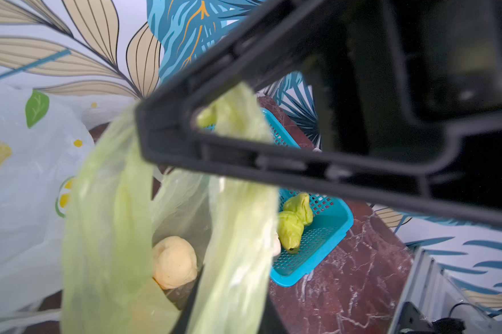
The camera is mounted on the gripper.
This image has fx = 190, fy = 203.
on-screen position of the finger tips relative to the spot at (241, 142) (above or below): below
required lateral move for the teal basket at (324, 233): right
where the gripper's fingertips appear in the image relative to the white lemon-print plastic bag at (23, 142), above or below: below
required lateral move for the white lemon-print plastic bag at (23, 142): left
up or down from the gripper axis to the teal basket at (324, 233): down
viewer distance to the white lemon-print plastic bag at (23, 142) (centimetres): 25.3
